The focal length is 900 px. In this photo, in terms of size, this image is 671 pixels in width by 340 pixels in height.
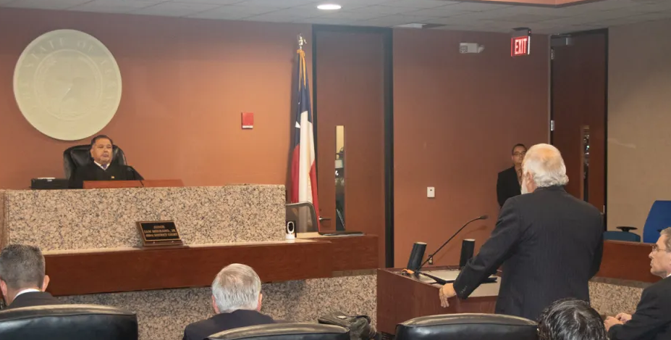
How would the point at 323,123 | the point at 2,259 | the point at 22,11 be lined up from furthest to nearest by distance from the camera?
the point at 323,123 → the point at 22,11 → the point at 2,259

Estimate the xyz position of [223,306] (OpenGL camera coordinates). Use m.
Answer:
(-0.38, -0.46, -3.03)

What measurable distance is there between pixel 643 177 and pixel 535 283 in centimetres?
554

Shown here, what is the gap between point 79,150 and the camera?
22.8ft

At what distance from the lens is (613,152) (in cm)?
909

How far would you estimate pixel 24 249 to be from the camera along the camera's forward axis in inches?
136

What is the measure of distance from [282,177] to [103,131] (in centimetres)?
172

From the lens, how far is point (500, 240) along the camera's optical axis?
372 centimetres

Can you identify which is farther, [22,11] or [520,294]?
[22,11]

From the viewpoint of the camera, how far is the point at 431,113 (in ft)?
30.1

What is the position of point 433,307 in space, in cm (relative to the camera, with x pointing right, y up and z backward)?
(46, -64, -418)

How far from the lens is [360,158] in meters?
8.91

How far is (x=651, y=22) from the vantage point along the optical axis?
28.1 ft

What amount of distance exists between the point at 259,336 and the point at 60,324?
23.7 inches

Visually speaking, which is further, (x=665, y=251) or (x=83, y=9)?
(x=83, y=9)

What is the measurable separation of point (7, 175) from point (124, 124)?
104 centimetres

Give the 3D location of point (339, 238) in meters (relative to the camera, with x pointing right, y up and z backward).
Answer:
(0.03, -0.44, -5.78)

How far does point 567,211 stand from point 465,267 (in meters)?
0.49

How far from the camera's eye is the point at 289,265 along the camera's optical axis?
541 centimetres

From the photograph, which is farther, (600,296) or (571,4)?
(571,4)

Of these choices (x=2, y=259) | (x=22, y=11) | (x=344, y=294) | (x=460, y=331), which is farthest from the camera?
(x=22, y=11)

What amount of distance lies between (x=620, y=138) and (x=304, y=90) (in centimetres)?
328

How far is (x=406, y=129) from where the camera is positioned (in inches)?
356
